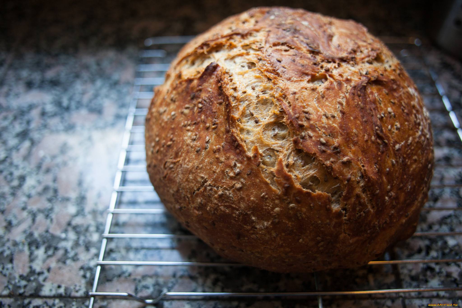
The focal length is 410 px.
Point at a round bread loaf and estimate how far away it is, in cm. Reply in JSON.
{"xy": [291, 141], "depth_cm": 29.4}
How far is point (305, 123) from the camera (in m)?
0.293
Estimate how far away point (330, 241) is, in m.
0.296
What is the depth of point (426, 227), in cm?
37.7
